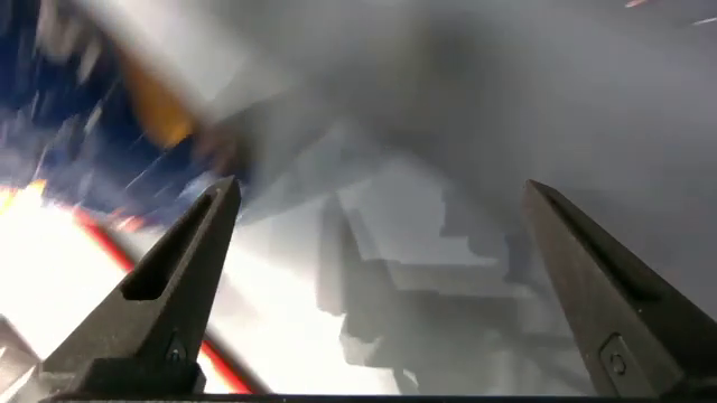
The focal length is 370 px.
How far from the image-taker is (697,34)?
23.2 centimetres

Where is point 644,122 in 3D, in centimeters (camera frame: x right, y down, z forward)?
(17.3, -4.7, 21.8)

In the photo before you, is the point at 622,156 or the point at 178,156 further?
the point at 622,156

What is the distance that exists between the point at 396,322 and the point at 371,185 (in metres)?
0.080

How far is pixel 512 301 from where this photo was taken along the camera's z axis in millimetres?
193

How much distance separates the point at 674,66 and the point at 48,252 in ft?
1.362

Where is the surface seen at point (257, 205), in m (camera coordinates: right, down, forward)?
(-0.061, 0.003, 0.225)

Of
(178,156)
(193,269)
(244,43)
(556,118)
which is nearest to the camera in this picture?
(193,269)

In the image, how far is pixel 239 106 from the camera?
0.250 m

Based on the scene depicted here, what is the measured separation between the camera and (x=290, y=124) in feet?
0.793

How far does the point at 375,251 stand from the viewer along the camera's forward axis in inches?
8.21

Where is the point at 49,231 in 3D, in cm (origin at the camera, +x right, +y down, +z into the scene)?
(-20.1, 2.0, 23.7)

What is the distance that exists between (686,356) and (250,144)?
22.6cm

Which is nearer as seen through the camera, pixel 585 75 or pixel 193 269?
pixel 193 269

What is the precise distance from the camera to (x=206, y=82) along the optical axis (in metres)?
0.259

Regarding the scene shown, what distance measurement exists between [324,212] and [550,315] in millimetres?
135

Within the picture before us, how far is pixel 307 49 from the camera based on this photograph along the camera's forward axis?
0.260 m

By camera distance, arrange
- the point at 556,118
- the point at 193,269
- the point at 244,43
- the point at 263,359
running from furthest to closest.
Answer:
the point at 244,43, the point at 556,118, the point at 263,359, the point at 193,269

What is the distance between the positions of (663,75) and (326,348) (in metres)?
0.262

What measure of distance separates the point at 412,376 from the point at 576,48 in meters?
0.229

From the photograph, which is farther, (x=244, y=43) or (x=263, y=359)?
(x=244, y=43)

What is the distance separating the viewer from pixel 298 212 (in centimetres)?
22.1

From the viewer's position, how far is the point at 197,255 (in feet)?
0.295
